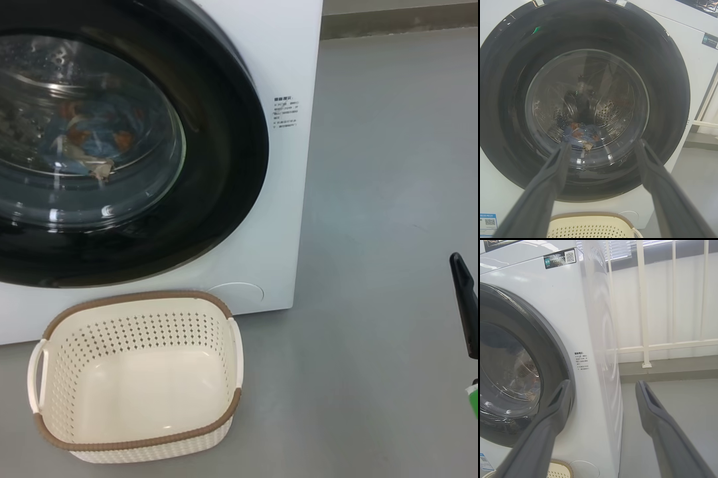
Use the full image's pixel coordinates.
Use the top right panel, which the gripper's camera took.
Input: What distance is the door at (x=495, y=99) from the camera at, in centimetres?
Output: 31.5 cm
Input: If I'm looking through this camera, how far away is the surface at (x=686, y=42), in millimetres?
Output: 349 mm
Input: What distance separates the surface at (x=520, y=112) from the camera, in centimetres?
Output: 36.1 cm
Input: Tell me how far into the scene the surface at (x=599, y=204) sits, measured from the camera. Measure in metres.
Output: 0.501 m
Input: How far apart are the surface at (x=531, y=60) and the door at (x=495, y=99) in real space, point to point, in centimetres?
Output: 10.3 cm
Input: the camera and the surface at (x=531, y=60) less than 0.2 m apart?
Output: no
